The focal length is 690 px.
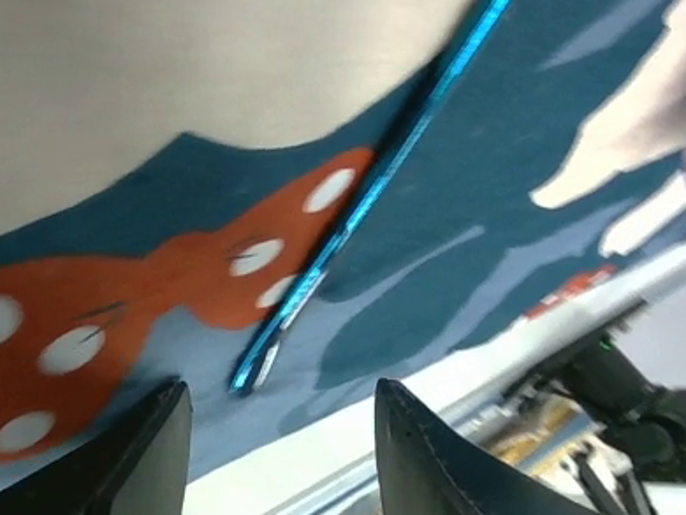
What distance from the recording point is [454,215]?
164 millimetres

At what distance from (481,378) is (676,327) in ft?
1.934

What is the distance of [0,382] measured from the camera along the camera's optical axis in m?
0.098

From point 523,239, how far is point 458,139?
9.7cm

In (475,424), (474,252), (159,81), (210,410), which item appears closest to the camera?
(159,81)

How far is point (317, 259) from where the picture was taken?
13.3 cm

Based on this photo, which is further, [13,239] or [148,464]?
[148,464]

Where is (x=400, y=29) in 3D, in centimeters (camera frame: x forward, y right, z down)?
(9.3, 0.7, -3.0)

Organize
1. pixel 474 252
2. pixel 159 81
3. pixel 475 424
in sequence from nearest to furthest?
pixel 159 81 < pixel 474 252 < pixel 475 424

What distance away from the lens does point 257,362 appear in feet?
0.519

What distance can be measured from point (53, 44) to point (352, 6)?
36mm

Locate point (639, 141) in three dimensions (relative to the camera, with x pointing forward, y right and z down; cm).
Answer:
(20.9, 8.5, -3.3)

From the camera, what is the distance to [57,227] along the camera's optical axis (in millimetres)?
80

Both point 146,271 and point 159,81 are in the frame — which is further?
point 146,271

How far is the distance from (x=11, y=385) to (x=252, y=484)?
0.199 metres

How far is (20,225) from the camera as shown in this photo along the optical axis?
0.250ft

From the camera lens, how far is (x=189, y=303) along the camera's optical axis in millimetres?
116

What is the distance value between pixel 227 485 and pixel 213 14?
22.1 cm

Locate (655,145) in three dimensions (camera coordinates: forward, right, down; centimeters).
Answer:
(22.0, 9.4, -3.4)

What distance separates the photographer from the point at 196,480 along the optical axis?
220 millimetres

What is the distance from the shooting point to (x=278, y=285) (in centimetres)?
13.3

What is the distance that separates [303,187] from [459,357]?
0.800 feet
